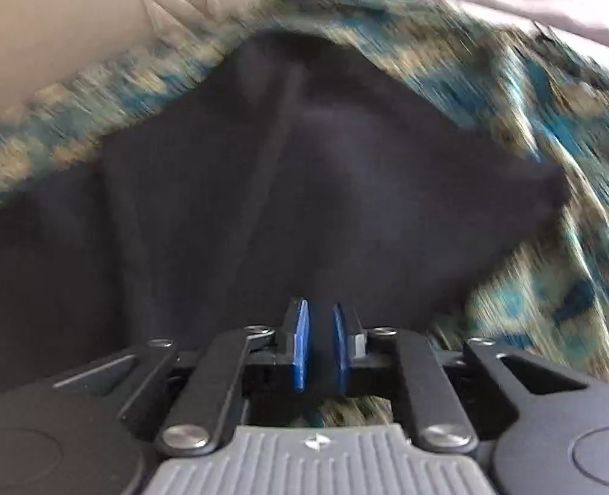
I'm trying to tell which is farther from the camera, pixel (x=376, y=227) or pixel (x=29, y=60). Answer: pixel (x=29, y=60)
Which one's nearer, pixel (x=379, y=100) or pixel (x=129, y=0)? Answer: pixel (x=379, y=100)
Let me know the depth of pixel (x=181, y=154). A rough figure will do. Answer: about 28 centimeters
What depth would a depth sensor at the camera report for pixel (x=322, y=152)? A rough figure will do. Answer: about 27 centimeters
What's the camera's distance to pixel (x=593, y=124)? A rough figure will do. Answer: about 26 centimeters
